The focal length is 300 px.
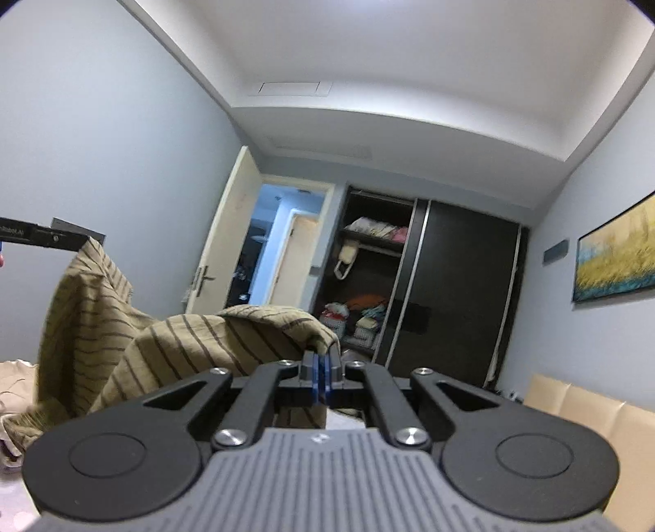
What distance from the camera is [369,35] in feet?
4.815

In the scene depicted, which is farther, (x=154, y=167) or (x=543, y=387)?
(x=154, y=167)

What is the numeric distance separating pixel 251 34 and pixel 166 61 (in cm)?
63.9

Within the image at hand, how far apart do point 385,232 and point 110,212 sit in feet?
7.592

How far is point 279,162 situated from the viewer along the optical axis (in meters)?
3.043

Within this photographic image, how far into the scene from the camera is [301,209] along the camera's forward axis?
3.890 meters

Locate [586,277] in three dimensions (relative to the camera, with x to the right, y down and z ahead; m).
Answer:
(1.417, -0.007, 1.208)

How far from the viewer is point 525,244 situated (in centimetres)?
242.3

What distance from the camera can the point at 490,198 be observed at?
8.133ft

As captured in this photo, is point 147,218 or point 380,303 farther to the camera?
point 380,303

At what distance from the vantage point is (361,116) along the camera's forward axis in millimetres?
1992

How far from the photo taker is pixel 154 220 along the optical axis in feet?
6.282

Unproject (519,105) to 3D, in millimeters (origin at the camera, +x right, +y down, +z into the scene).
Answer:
(1329, -1165, 1518)

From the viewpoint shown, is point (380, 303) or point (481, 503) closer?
point (481, 503)

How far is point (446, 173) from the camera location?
238.6cm

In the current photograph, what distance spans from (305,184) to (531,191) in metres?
2.121

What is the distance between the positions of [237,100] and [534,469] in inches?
111.22

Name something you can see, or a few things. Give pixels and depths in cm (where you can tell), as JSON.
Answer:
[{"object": "bed", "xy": [16, 508]}, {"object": "dark wardrobe", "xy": [458, 295], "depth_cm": 247.8}, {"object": "open cream door", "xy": [221, 242], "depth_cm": 242.5}]
